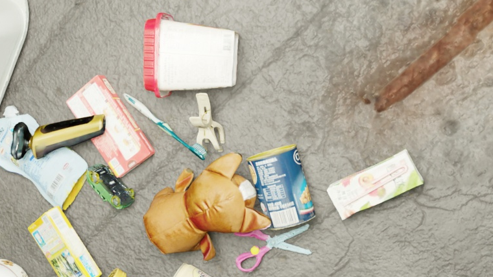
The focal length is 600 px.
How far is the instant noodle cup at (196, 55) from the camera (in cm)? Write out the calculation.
Opposite edges: (143, 55), (238, 54)
Actual size ≈ 13.6 cm
Size in the image = √((238 − 143)² + (55 − 54)²) = 95 px
Distance = focal length × actual size ÷ size in the image = 600 × 13.6 ÷ 95 = 85.9 cm
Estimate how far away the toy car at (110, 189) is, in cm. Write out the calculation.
Opposite edges: (89, 168), (130, 205)
Actual size ≈ 9.2 cm
Size in the image = √((130 − 89)² + (205 − 168)²) = 55 px
Distance = focal length × actual size ÷ size in the image = 600 × 9.2 ÷ 55 = 100.4 cm
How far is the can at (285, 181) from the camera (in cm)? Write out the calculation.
Opposite edges: (270, 149), (293, 226)
Actual size ≈ 11.8 cm
Size in the image = √((293 − 270)² + (226 − 149)²) = 80 px
Distance = focal length × actual size ÷ size in the image = 600 × 11.8 ÷ 80 = 88.5 cm
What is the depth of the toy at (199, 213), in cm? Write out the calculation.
Opposite edges: (147, 235), (254, 187)
Actual size ≈ 17.7 cm
Size in the image = √((254 − 147)² + (235 − 187)²) = 117 px
Distance = focal length × actual size ÷ size in the image = 600 × 17.7 ÷ 117 = 90.8 cm
